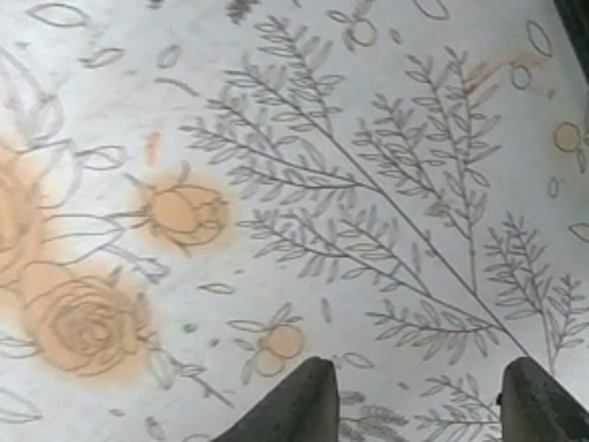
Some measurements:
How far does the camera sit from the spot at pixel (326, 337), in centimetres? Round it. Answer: 25 cm
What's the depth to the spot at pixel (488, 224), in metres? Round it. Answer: 0.24 m
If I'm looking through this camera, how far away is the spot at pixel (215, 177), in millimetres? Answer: 232 mm
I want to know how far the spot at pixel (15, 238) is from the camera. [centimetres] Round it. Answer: 23 cm
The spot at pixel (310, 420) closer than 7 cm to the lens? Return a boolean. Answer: false
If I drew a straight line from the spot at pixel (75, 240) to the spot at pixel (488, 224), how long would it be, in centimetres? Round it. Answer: 11 cm
